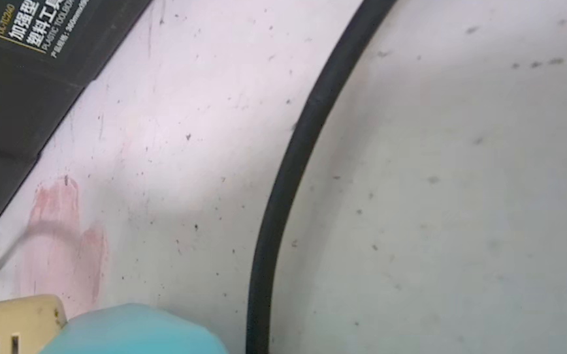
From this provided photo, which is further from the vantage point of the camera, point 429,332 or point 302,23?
point 302,23

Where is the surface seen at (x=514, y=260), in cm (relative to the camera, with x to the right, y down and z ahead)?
(4.7, 1.8, 11.0)

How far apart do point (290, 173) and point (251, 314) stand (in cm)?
4.2

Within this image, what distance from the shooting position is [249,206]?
0.15 meters

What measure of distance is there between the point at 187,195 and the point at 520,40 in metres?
0.11

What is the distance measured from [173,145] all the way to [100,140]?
63 mm

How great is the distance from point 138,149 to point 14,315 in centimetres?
9.7

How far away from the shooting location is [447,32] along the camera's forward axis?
0.13 metres

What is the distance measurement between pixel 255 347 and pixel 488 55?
9.3cm

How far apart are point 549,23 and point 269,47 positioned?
76 mm

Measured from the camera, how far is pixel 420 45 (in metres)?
0.13

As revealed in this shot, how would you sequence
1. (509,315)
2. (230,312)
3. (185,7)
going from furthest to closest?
(185,7) > (230,312) > (509,315)

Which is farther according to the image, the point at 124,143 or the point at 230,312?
the point at 124,143

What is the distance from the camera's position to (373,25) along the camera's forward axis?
13.5 centimetres

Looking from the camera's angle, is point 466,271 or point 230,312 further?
point 230,312

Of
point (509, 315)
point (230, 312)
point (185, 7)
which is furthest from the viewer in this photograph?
point (185, 7)

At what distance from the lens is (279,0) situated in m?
0.16

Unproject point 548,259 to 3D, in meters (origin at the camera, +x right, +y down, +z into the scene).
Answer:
(0.052, 0.017, 0.107)

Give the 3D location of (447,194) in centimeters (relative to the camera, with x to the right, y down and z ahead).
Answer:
(3.7, 0.5, 12.0)

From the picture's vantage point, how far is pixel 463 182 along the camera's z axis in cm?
11.9

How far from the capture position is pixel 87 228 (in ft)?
0.72

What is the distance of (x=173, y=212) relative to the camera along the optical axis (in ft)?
0.58

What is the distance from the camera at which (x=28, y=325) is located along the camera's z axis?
122 millimetres
